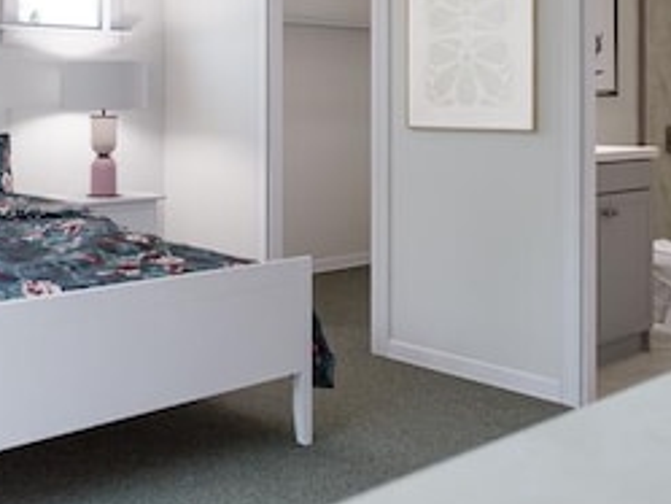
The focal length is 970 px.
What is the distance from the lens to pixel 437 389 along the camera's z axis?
163 inches

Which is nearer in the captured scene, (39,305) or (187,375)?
(39,305)

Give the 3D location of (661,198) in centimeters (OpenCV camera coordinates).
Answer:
(175, -33, 584)

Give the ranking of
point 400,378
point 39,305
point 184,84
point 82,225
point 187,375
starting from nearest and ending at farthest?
point 39,305 → point 187,375 → point 82,225 → point 400,378 → point 184,84

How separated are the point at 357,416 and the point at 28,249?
4.51ft

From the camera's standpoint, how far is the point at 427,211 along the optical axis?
172 inches

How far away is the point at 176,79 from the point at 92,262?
2.58 metres

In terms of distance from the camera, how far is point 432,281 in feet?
14.4

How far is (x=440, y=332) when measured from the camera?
4411mm

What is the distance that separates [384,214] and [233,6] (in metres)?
1.44

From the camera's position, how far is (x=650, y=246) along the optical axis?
478 centimetres

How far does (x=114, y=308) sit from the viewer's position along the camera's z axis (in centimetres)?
265

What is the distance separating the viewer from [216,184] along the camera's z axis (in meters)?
5.24

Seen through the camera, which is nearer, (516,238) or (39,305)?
(39,305)

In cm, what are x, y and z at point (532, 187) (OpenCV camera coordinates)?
(75, -27, 403)

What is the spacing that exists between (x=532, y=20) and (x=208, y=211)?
2.11m

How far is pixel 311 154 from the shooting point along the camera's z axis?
653cm

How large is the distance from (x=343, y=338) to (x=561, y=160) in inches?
58.4

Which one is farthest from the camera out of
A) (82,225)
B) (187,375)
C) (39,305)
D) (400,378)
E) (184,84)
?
(184,84)

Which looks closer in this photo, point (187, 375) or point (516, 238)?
point (187, 375)

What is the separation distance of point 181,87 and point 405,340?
6.29 ft

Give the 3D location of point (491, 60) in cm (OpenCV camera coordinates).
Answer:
(62, -78, 407)

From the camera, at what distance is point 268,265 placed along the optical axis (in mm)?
3098
